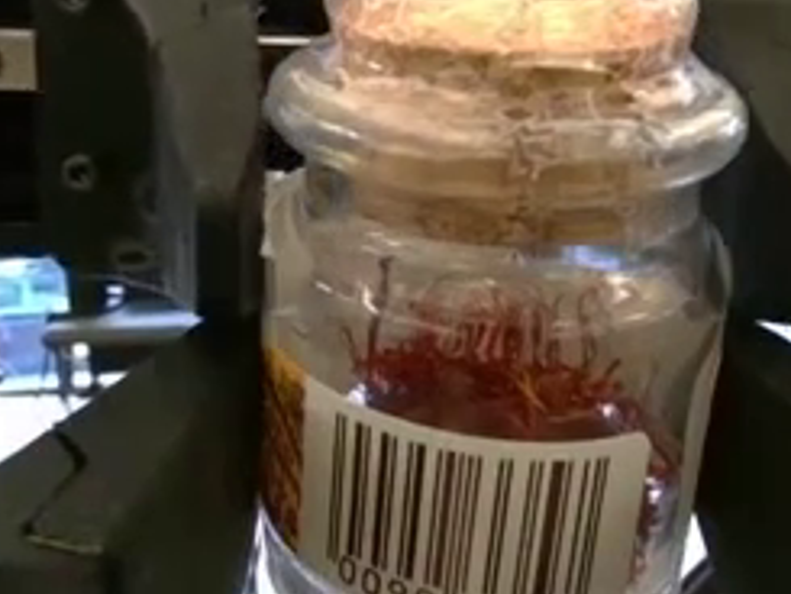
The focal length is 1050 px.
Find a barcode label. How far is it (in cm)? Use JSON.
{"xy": [466, 527], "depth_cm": 8.3}
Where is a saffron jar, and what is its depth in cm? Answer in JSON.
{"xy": [508, 121], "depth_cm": 7.6}
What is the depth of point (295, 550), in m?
0.093
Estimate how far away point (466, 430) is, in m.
0.080
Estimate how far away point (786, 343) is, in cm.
9.1
